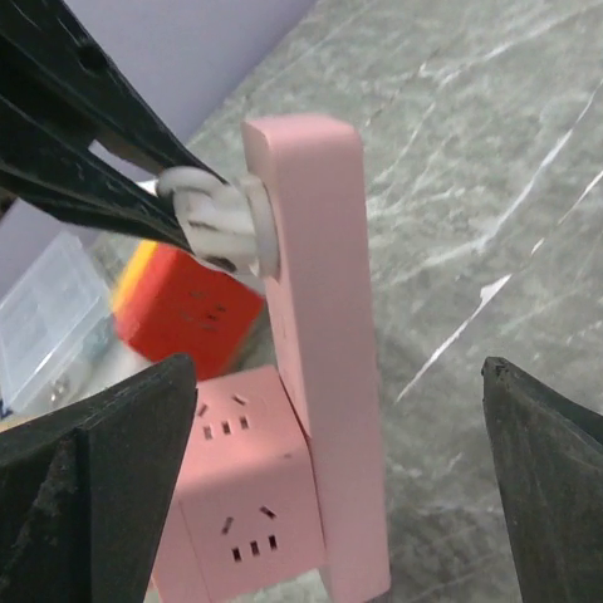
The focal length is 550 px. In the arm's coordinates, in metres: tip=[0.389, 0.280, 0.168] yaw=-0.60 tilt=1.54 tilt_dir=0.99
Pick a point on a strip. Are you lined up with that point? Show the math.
Strip: at (313, 251)
Spot straight below the gripper: (520, 513)
Gap right in the picture ≈ 0.001 m
Gap up in the picture ≈ 0.031 m
Picture right, in the arm's axes = (cos(yaw), sin(yaw)) = (cos(-0.60), sin(-0.60)) = (0.825, -0.565)
Picture up, in the arm's axes = (-sin(yaw), cos(yaw)) = (0.565, 0.825)
Move = gap right · picture right + gap up · picture up = 0.001 · (0.825, -0.565) + 0.031 · (0.565, 0.825) = (0.018, 0.025) m
Target = tip + move = (0.389, 0.280) + (0.018, 0.025) = (0.407, 0.305) m
Distance to move = √(0.018² + 0.025²) = 0.031 m
Lined up (within 0.02 m)? 0.031 ≥ 0.02, so no
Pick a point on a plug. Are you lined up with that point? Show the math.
Plug: at (206, 214)
Spot straight below the gripper: (520, 513)
Gap right in the picture ≈ -0.024 m
Gap up in the picture ≈ 0.042 m
Picture right, in the arm's axes = (cos(yaw), sin(yaw)) = (cos(-0.60), sin(-0.60)) = (0.825, -0.565)
Picture up, in the arm's axes = (-sin(yaw), cos(yaw)) = (0.565, 0.825)
Move = gap right · picture right + gap up · picture up = -0.024 · (0.825, -0.565) + 0.042 · (0.565, 0.825) = (0.004, 0.048) m
Target = tip + move = (0.389, 0.280) + (0.004, 0.048) = (0.393, 0.328) m
Distance to move = √(0.004² + 0.048²) = 0.048 m
Lined up (within 0.02 m)? 0.048 ≥ 0.02, so no
